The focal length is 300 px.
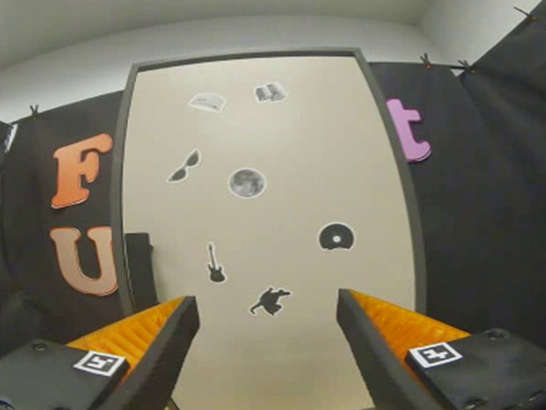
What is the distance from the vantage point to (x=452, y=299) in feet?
2.593

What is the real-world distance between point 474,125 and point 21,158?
177.3 cm

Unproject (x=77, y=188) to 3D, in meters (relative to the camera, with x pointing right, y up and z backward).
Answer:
(-0.692, 0.062, -0.901)

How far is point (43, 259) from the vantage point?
860 millimetres

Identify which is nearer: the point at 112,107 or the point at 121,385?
the point at 121,385

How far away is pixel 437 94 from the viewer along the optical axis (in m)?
0.905

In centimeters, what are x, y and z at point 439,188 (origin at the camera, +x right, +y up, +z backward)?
(53.2, 5.6, -84.7)

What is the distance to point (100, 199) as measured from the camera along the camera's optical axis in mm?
899

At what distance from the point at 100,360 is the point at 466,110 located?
1208 mm

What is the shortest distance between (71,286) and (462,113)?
1.586 m

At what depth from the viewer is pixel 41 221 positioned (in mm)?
880

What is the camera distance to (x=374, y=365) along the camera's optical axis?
89 millimetres

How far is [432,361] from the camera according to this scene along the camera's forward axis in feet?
0.228

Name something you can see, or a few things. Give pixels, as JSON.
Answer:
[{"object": "dark vertical handle", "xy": [140, 268]}]

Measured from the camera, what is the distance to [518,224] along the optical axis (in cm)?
71.4

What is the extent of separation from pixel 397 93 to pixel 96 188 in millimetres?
1111
